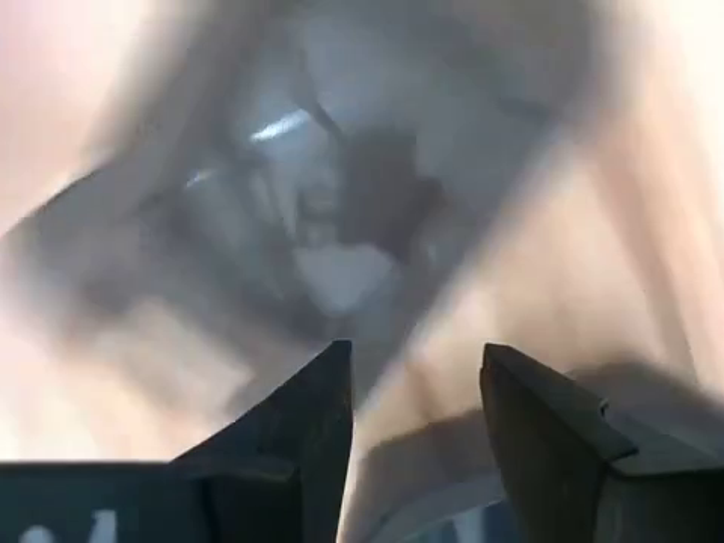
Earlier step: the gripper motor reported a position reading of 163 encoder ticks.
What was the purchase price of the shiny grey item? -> The photo cannot show that.
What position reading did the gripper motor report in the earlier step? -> The gripper motor reported a position reading of 163 encoder ticks.
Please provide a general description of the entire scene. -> Two dark gripper jaws extend into the view from the bottom edge. Beyond them is a blurred, grey, shiny object against a pale, wood-toned surface. Part of another rounded object is visible near the bottom of the image, between and behind the jaws.
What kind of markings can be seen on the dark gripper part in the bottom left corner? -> Pale, white markings.
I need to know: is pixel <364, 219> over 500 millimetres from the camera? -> nope
